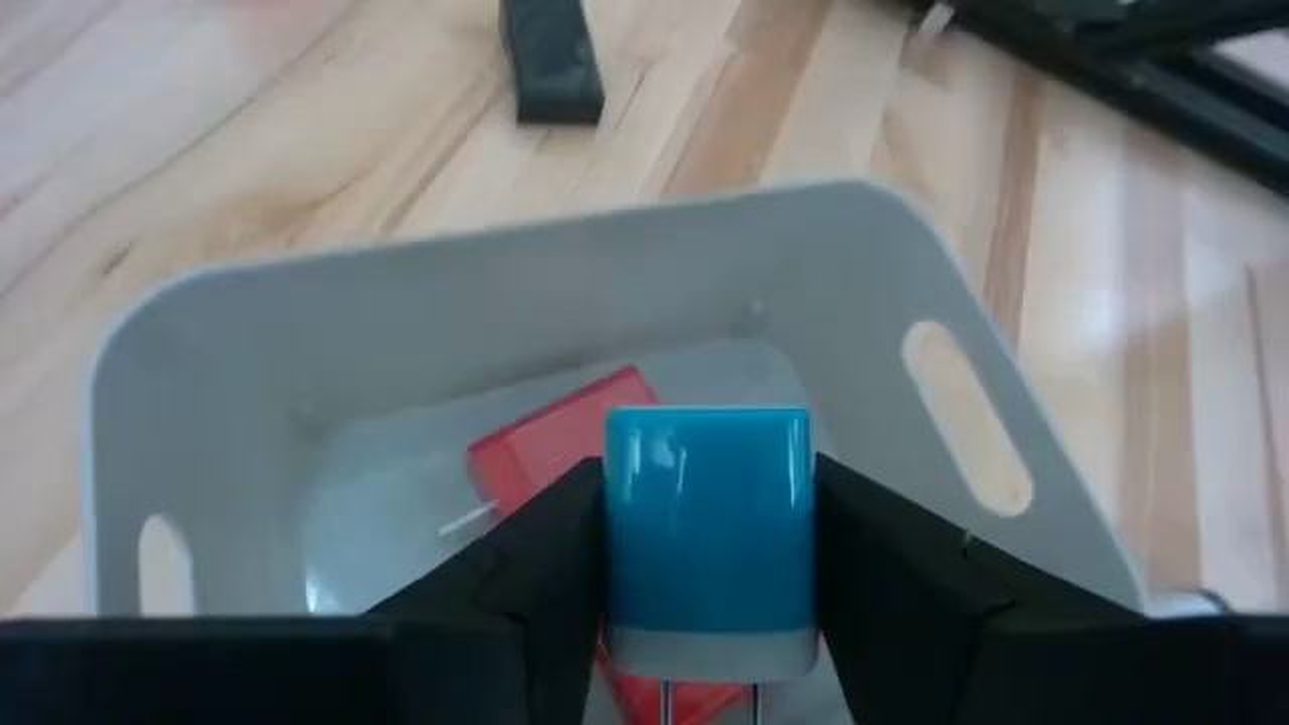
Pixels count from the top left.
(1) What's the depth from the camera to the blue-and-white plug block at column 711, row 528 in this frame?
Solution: 8.4 cm
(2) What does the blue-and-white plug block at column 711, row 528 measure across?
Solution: 2.7 cm
